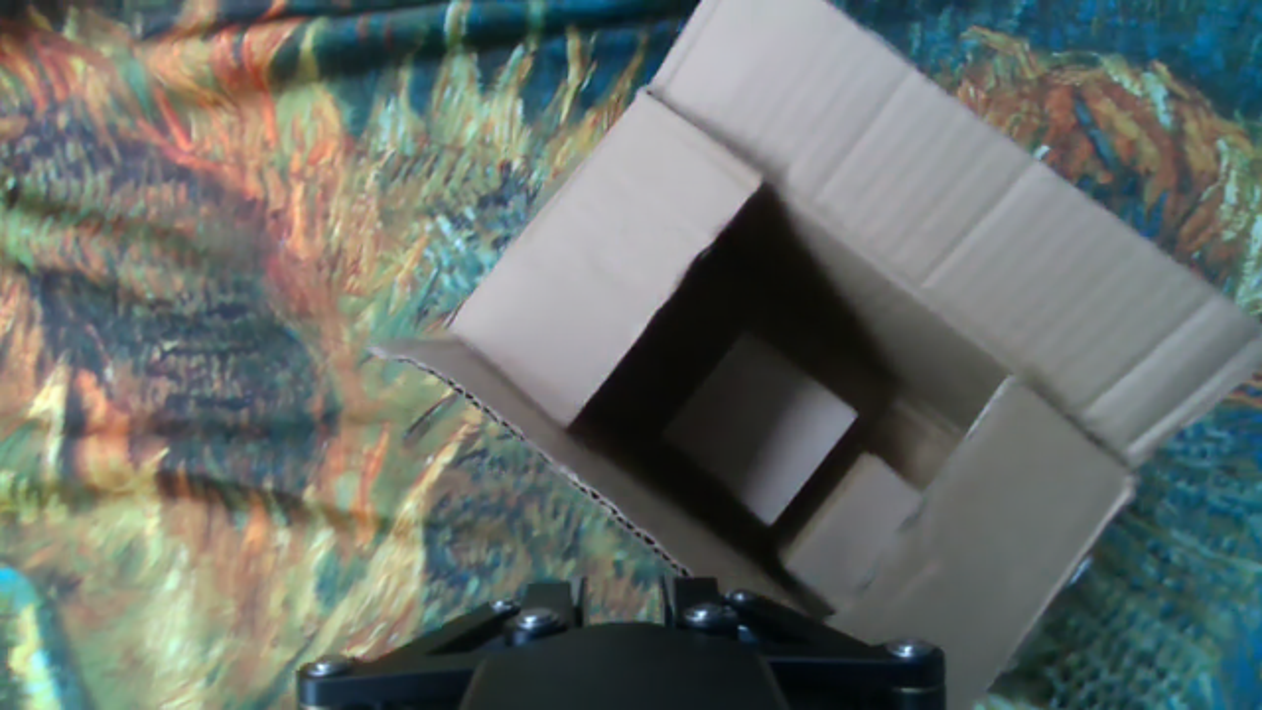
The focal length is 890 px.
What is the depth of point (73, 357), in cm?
45.9
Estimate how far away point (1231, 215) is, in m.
0.424
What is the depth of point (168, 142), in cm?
46.7
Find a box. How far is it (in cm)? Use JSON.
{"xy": [799, 213], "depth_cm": 30.2}
